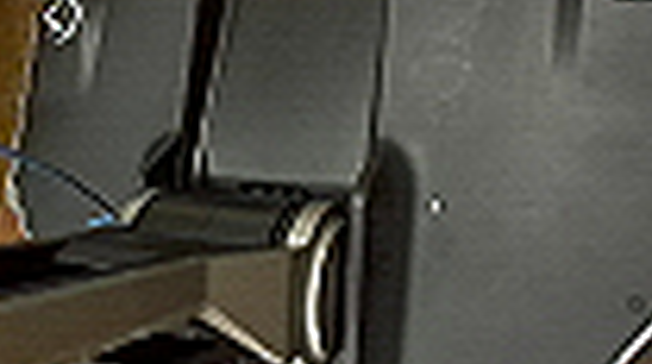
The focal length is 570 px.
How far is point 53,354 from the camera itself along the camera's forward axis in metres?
0.212

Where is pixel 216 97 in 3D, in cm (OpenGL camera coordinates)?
(-11.0, 8.5, -55.9)

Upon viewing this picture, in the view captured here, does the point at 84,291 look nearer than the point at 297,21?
Yes

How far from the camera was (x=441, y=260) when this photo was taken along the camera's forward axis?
42.6 cm

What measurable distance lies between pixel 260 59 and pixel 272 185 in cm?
12.8

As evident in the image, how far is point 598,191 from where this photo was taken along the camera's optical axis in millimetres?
401

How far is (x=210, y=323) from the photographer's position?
0.318 metres

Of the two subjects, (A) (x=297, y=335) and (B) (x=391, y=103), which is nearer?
(A) (x=297, y=335)

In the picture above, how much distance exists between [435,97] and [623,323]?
199 mm

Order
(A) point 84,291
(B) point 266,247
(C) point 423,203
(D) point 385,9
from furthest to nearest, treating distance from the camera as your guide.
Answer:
(D) point 385,9, (C) point 423,203, (B) point 266,247, (A) point 84,291

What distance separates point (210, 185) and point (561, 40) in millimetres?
323

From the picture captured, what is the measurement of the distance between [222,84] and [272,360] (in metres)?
0.301

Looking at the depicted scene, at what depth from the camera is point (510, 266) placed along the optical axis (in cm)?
41.2

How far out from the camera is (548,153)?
414 millimetres

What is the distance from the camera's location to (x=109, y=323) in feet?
0.787

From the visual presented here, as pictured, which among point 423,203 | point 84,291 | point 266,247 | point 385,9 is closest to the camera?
point 84,291

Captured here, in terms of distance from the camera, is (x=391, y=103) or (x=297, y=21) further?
(x=297, y=21)

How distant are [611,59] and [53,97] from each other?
1.750ft

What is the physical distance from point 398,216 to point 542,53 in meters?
0.157

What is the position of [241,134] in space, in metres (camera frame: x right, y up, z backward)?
(-0.082, 0.046, -0.542)

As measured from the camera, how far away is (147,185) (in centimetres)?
51.9

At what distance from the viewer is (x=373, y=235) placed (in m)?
0.441

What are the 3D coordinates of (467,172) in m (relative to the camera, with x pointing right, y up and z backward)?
(0.103, 0.007, -0.428)
